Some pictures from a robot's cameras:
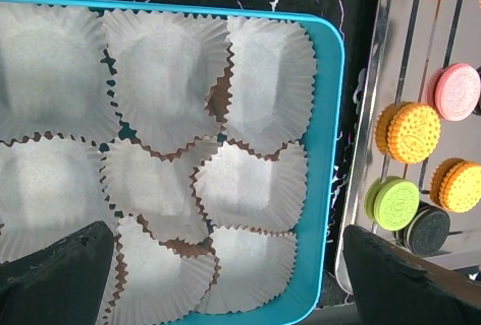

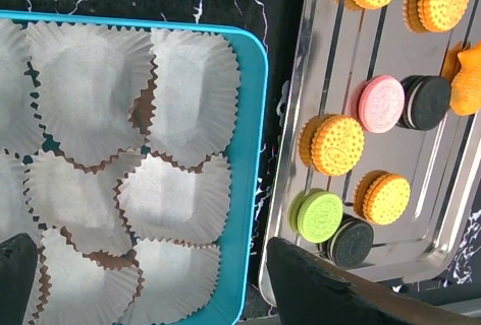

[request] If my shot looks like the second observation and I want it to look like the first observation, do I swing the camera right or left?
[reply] Left.
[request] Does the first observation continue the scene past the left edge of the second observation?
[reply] Yes.
